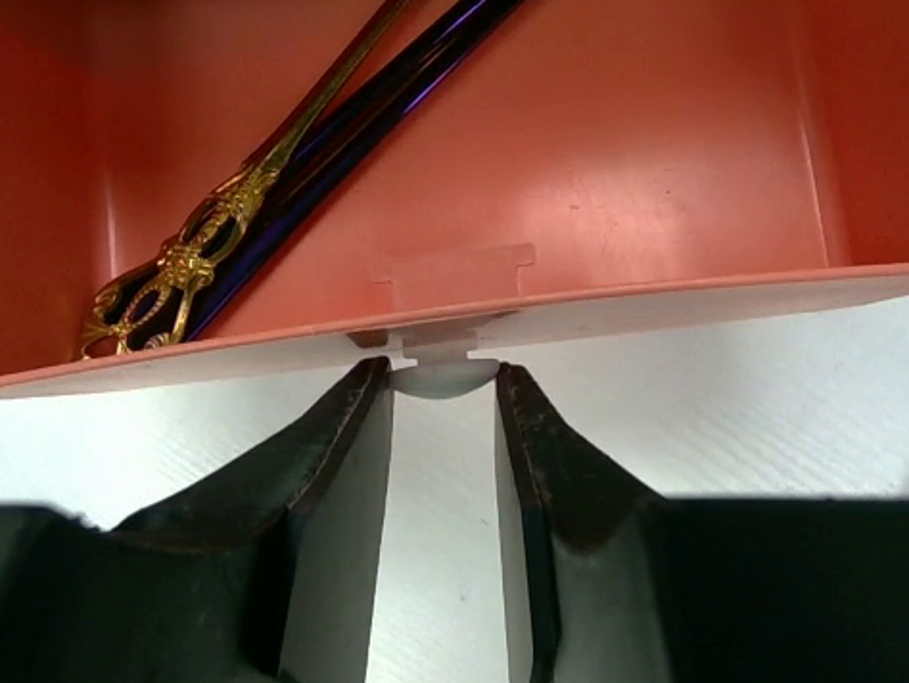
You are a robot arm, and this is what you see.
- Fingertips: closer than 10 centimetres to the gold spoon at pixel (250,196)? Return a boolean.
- true
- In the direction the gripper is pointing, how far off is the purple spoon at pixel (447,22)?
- 3.7 inches
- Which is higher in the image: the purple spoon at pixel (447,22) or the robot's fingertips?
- the purple spoon at pixel (447,22)
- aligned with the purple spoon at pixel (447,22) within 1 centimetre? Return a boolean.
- false
